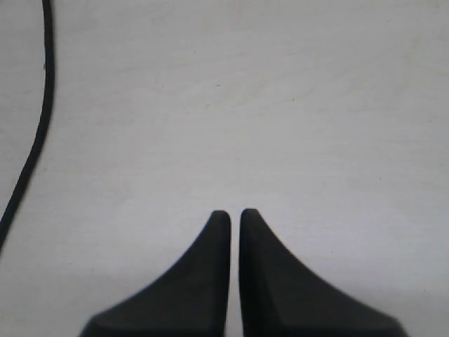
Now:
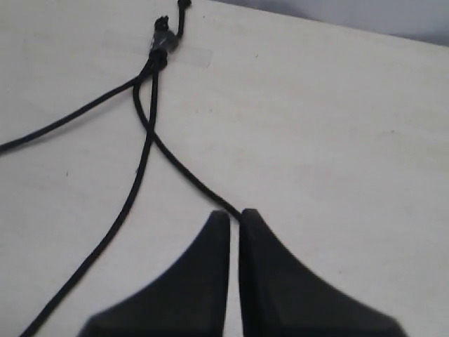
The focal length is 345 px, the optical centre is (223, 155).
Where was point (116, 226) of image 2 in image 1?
[40, 124]
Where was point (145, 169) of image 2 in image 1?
[56, 57]
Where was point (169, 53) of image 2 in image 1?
out of view
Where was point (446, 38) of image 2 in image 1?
out of view
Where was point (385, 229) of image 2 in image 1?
[339, 31]
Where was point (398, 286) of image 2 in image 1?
[361, 86]
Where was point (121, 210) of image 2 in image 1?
[42, 106]
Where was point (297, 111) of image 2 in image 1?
out of view
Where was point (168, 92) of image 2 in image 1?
out of view
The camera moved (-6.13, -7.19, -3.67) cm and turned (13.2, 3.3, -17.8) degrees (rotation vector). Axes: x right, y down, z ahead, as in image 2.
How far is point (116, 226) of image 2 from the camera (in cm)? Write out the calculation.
Same point in image 1: (40, 124)
Lens distortion: small
With the camera's turn undone = (40, 124) rotated by (-13.2, -3.3, 17.8) degrees = (23, 144)
Parallax in x = 23 - 116 = -93 px
Pixels from centre = 23 - 223 = -200 px
Depth = (focal length * move right - pixels from centre * move ahead) / parallax = (345 * (-6.13) - (-200) * (-3.67)) / (-93) = (-2114.85 - 734) / (-93) = -2848.85 / (-93) = 30.6 cm
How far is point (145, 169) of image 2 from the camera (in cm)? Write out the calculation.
Same point in image 1: (56, 57)
Lens distortion: small
With the camera's turn undone = (56, 57) rotated by (-13.2, -3.3, 17.8) degrees = (66, 89)
Parallax in y = 89 - 169 = -80 px
Pixels from centre = 89 - 155 = -66 px
Depth = (focal length * move down - pixels from centre * move ahead) / parallax = (345 * (-7.19) - (-66) * (-3.67)) / (-80) = (-2480.55 - 242.22) / (-80) = -2722.77 / (-80) = 34.0 cm
